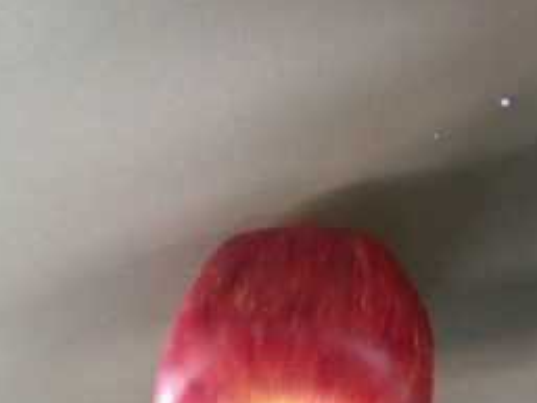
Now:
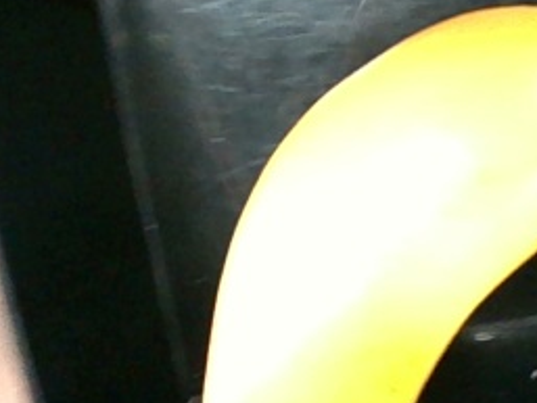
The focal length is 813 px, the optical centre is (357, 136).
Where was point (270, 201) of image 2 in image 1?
out of view
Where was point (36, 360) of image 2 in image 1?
out of view
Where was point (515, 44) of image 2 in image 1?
out of view
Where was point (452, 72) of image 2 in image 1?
out of view
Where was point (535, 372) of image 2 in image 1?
out of view
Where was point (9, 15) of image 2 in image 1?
out of view
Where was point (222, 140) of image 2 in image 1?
out of view
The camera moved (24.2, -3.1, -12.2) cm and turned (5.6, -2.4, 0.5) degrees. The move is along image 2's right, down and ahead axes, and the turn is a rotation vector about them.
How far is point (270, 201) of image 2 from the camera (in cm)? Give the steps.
In image 1: out of view, so can't triangulate
Depth by eye ≈ 11.3 cm
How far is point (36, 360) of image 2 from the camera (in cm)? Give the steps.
In image 1: out of view, so can't triangulate
Depth by eye ≈ 23.4 cm
